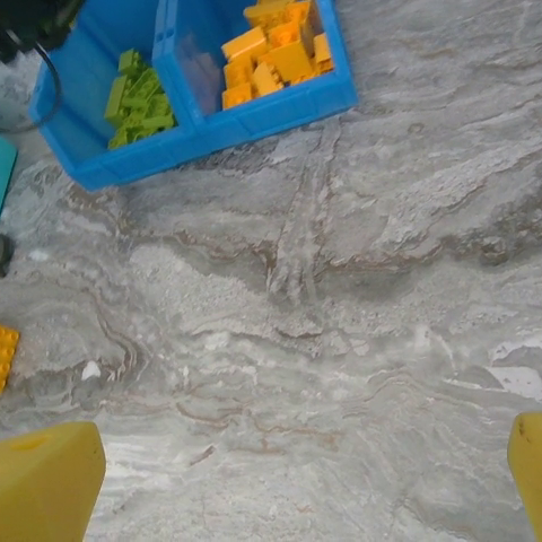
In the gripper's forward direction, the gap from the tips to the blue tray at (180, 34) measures 395 mm.
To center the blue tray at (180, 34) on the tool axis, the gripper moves 112 mm to the left and 98 mm up.
